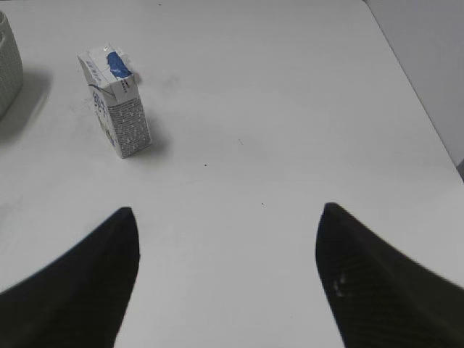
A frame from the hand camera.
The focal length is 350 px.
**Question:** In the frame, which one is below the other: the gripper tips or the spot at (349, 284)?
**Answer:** the spot at (349, 284)

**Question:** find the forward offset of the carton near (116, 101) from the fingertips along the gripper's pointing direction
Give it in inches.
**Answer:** 9.4 inches

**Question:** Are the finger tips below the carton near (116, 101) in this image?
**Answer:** yes

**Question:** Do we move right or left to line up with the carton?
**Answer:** left

